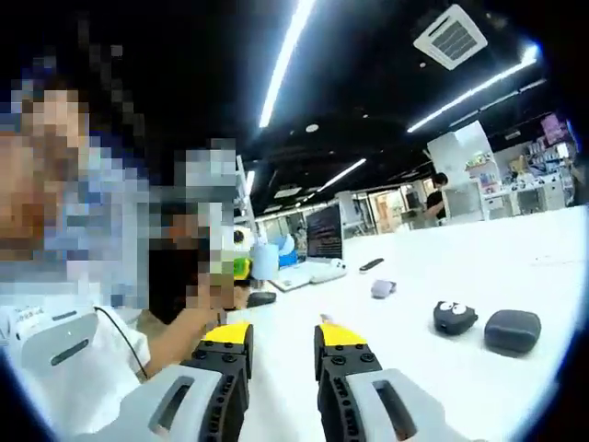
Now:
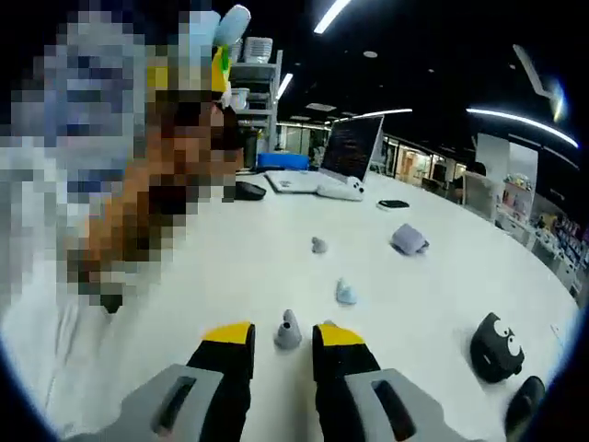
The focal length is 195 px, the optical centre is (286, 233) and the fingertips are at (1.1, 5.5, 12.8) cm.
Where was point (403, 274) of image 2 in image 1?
[383, 314]
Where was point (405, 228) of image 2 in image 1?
[376, 282]
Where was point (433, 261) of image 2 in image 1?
[402, 291]
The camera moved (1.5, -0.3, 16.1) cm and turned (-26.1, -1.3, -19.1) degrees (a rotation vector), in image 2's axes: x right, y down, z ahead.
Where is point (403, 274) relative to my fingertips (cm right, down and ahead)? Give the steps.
Same point in image 1: (383, 314)
Lens distortion: too large to triangulate
Depth ≈ 19.8 cm
Right of the camera ≈ 14.0 cm
Down from the camera ≈ 4.9 cm
Offset = (right, down, depth) - fingertips = (14.0, 4.9, 19.8) - (1.1, 5.5, 12.8) = (12.9, -0.6, 7.0) cm
If I closed now, would that point be between the fingertips? no
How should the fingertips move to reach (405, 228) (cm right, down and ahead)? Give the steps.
Same point in image 1: (376, 282)
Lens distortion: too large to triangulate
Depth ≈ 25.4 cm
Right of the camera ≈ 17.9 cm
Down from the camera ≈ -0.7 cm
Offset = (right, down, depth) - fingertips = (17.9, -0.7, 25.4) - (1.1, 5.5, 12.8) = (16.8, -6.2, 12.6) cm
If I closed now, would that point be between the fingertips? no
